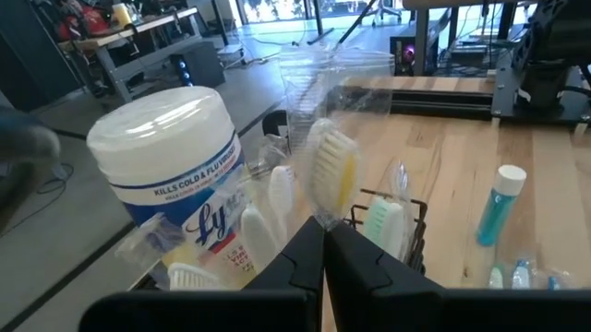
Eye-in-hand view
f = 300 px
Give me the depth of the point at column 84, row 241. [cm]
183.8
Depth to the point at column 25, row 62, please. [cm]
386.9
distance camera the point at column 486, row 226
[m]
0.306
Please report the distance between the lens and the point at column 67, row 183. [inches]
97.1
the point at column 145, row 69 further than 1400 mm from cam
Yes
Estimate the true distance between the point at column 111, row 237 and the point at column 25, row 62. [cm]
365.2
